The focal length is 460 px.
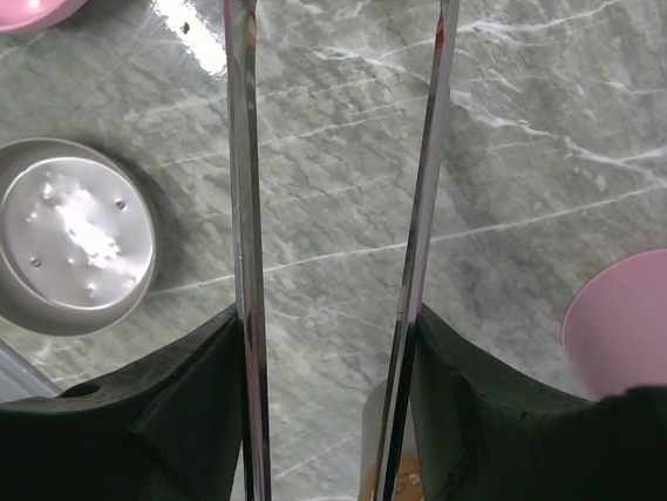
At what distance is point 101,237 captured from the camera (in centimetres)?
27.8

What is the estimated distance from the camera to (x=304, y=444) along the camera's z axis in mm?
355

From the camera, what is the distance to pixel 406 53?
22.4 cm

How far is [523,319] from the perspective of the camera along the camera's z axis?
0.938 feet

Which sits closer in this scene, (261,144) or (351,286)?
(261,144)

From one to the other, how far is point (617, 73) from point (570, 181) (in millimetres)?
56

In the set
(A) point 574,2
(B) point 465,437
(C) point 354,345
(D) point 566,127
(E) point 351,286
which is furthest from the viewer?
(C) point 354,345

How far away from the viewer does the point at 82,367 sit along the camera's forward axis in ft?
1.117

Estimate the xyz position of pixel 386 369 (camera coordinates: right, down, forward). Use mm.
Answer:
(36, 80, 313)

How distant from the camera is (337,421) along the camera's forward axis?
340mm

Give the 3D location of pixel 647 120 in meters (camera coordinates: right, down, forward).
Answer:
(0.159, -0.066, 0.226)

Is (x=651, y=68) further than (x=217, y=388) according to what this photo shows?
Yes

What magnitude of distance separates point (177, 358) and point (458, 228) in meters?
0.201

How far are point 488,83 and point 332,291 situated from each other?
148 mm

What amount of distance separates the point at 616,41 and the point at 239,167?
7.79 inches

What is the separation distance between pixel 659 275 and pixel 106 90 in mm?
316

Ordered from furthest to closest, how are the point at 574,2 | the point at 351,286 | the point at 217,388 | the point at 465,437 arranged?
the point at 351,286 > the point at 574,2 > the point at 217,388 > the point at 465,437

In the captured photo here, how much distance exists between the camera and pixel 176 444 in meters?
0.079

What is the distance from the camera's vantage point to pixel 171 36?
0.759 feet

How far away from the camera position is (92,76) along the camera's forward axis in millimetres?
244

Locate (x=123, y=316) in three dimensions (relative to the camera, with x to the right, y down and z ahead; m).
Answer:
(-0.119, 0.037, 0.265)

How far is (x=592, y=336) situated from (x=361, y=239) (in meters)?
0.141
